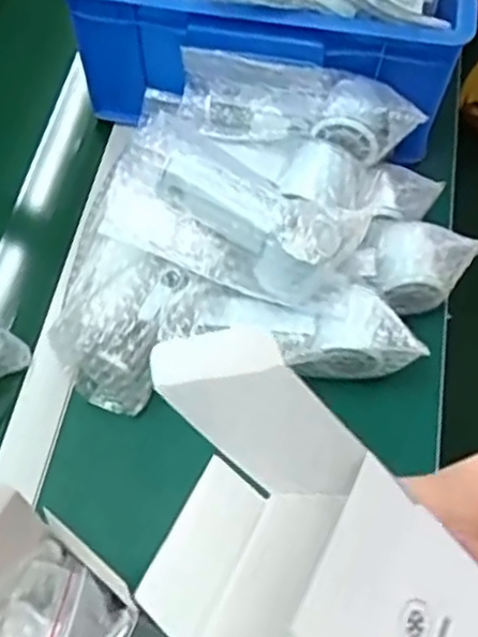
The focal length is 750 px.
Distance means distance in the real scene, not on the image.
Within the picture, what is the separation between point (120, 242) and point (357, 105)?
219 millimetres

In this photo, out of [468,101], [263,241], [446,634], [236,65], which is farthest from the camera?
[468,101]

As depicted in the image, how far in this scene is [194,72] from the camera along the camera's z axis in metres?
0.63

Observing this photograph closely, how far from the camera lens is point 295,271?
1.813 feet

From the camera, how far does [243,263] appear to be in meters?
0.58

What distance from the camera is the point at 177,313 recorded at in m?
0.56

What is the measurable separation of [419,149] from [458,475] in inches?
16.49

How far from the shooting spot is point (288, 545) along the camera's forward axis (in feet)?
0.97

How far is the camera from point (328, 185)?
58.5 centimetres

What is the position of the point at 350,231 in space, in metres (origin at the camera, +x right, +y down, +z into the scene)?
(0.085, -0.066, 0.569)

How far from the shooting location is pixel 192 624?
0.27m

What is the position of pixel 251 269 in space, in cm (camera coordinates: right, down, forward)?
(0.9, -3.9, 58.5)

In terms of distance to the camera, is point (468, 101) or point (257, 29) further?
point (468, 101)

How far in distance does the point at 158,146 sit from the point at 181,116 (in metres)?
0.07

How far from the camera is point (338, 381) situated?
61.4 cm

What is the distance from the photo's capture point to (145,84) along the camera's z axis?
2.255 ft

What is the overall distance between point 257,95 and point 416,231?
6.95 inches

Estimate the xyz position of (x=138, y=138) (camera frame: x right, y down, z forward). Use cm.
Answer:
(-8.1, -14.5, 59.1)

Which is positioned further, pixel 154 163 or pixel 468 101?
pixel 468 101

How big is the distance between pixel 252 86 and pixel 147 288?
0.20 meters

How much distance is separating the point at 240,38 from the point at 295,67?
51mm

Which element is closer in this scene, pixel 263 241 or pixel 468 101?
pixel 263 241

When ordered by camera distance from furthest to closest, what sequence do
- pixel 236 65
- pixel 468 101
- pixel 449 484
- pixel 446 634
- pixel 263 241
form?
1. pixel 468 101
2. pixel 236 65
3. pixel 263 241
4. pixel 449 484
5. pixel 446 634
